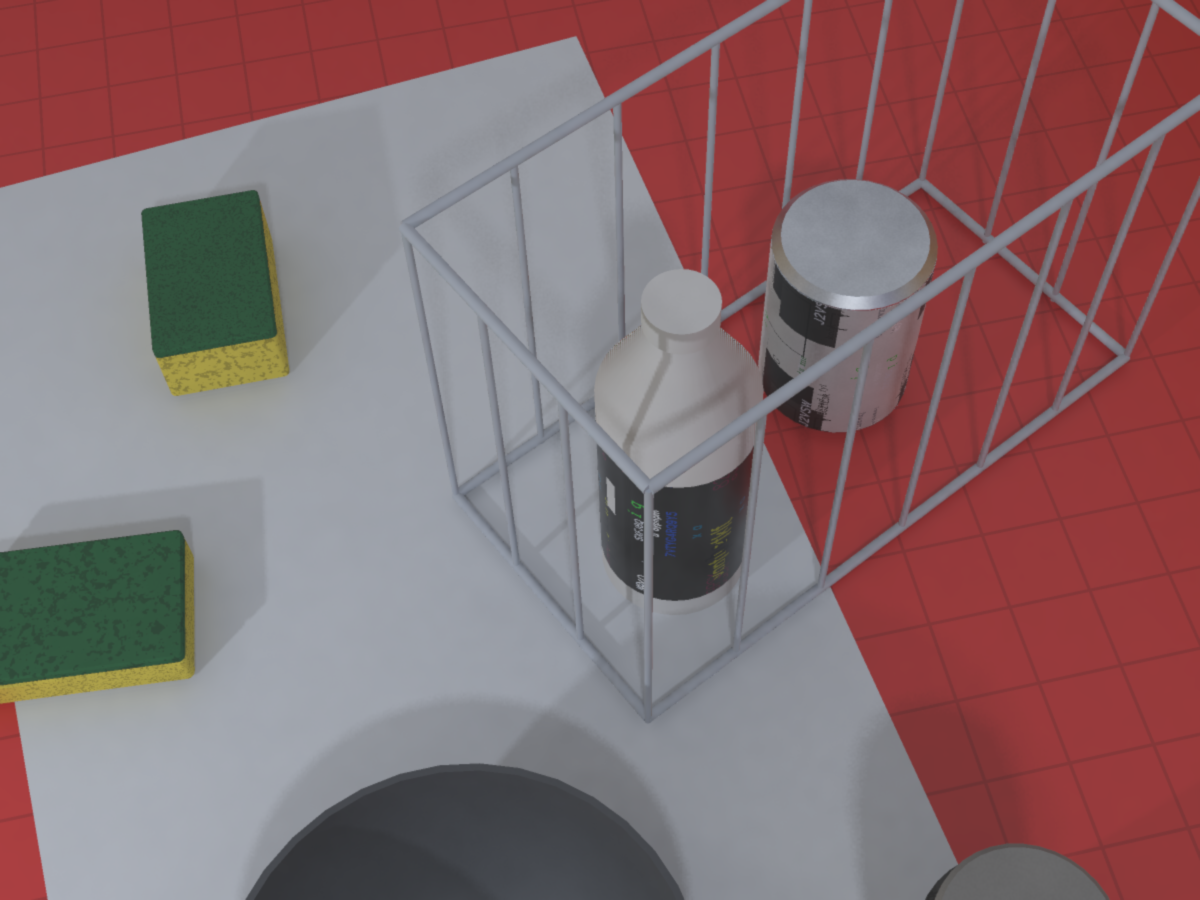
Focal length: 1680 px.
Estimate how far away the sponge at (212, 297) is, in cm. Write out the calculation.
Actual span ≈ 9.9 cm
Edge pixels: (199, 199), (224, 386)
Apparent span = √((224 - 199)² + (386 - 199)²) = 189 px
Distance from the camera = focal length · actual span / apparent span = 1680 · 9.9 / 189 = 88.0 cm
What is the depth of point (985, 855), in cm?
57.0
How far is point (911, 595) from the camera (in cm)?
77.6
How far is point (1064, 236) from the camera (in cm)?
88.3
